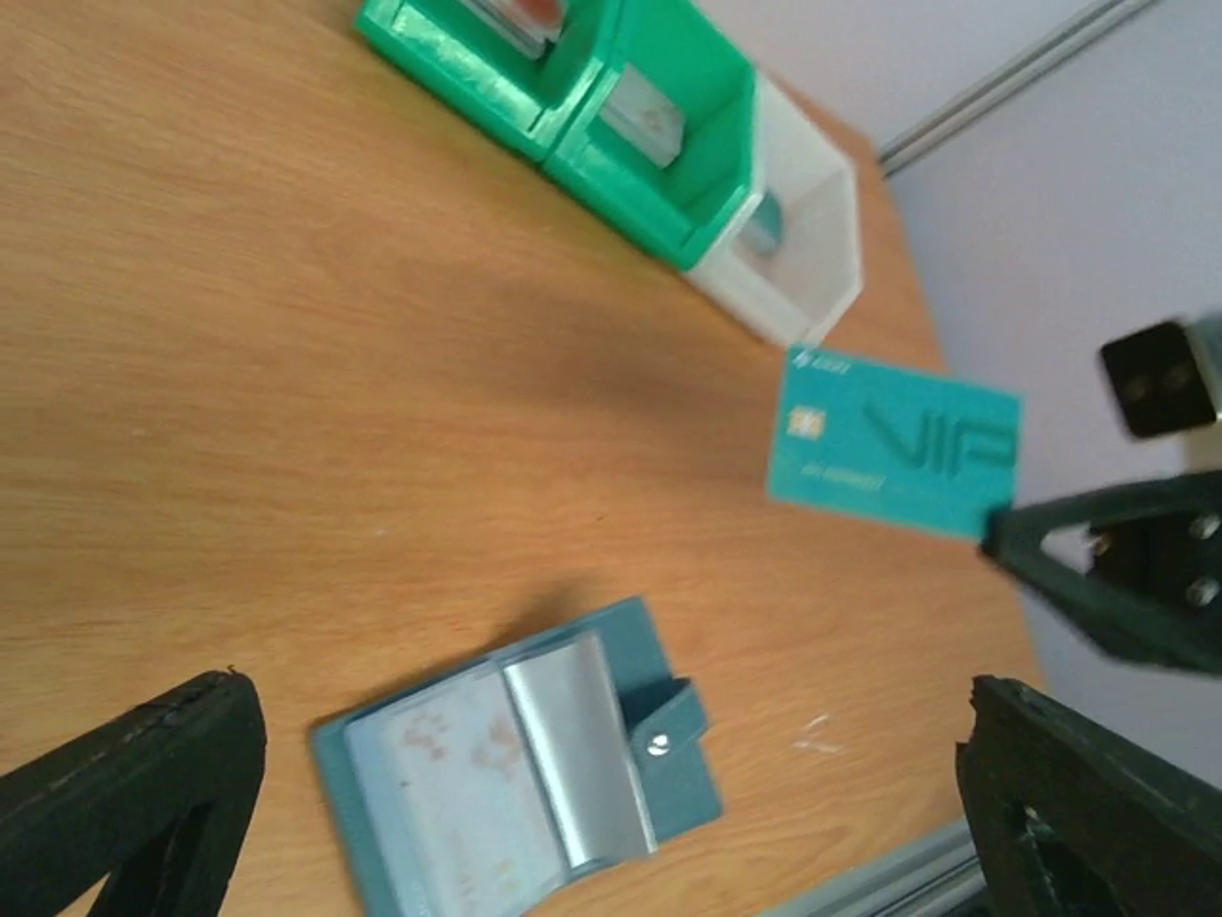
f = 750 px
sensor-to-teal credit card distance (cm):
24
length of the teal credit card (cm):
8
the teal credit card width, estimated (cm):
5
